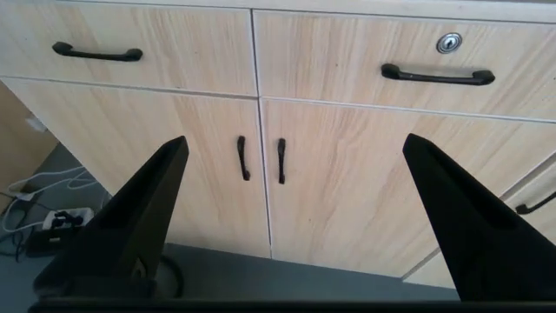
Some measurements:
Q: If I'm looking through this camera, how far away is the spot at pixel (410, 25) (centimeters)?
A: roughly 30.5 cm
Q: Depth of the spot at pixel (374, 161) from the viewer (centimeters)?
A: roughly 50.7 cm
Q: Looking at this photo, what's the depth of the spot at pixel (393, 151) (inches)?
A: roughly 19.0 in
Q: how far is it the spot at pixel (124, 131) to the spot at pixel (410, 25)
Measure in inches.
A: roughly 19.3 in
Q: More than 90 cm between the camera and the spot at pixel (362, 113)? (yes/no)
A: no
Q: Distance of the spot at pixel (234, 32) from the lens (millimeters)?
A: roughly 333 mm
